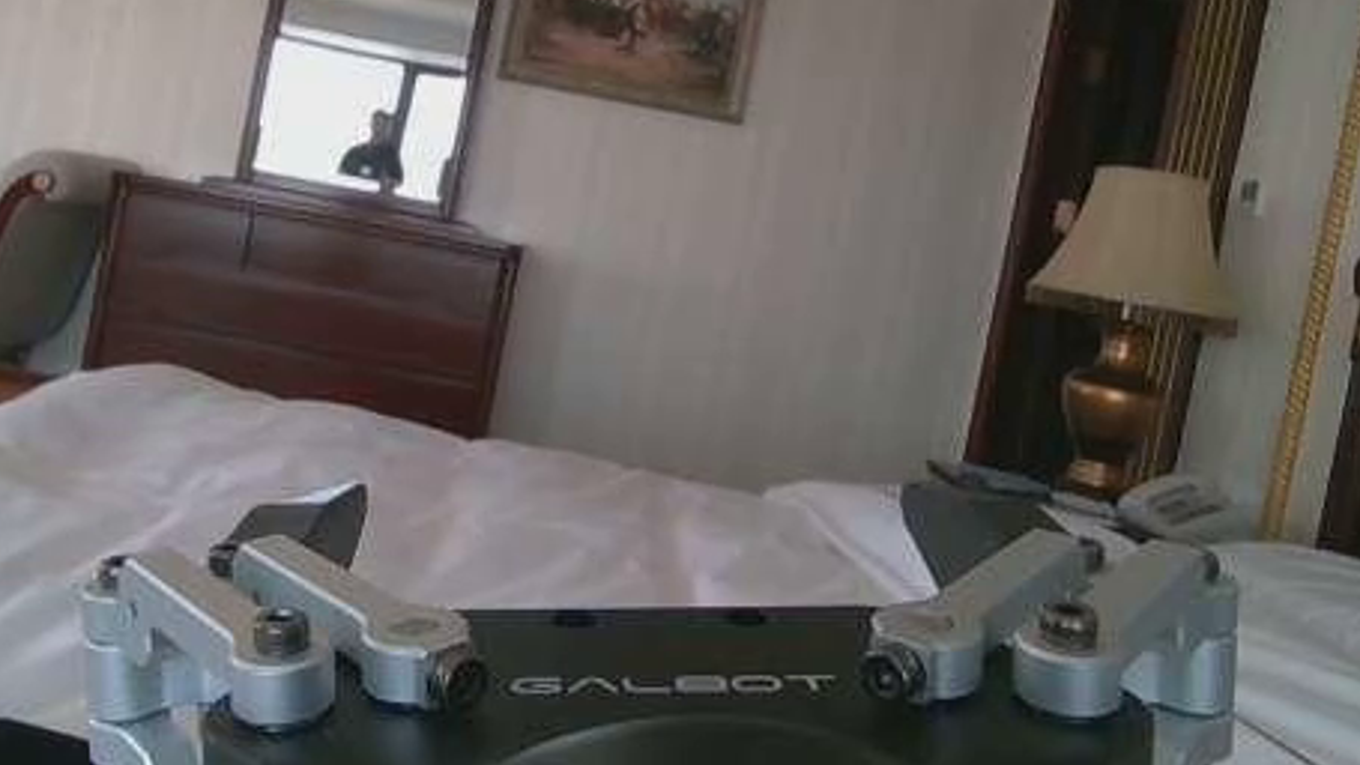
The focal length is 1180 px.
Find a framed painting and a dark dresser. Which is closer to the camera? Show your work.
Framed painting: pixel (638, 10), depth: about 373.6 cm
Dark dresser: pixel (300, 297), depth: about 324.8 cm
Comparison: 324.8 < 373.6
Closer: dark dresser
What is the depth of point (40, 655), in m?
0.785
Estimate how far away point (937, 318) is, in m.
3.809
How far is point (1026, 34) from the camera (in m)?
3.806
